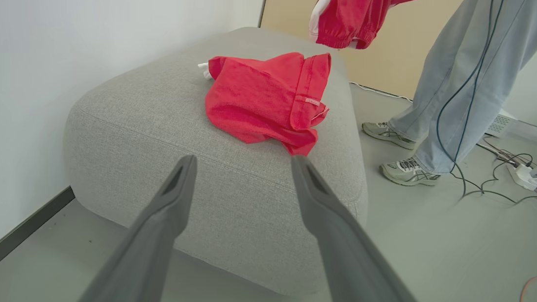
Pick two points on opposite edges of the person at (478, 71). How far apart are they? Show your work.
True span ≈ 30.1 cm
Edge pixels: (434, 42), (509, 91)
Span in the image = √((509 - 434)² + (91 - 42)²) = 90 px
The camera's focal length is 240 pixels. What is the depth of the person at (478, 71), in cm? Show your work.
Depth = focal length × true span / span in the image = 240 × 30.1 / 90 = 80.3 cm
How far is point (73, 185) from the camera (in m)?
0.438
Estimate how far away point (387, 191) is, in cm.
86.5
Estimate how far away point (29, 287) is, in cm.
41.9
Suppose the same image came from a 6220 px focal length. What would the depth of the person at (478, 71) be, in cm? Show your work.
Depth = focal length × true span / span in the image = 6220 × 30.1 / 90 = 2080.2 cm
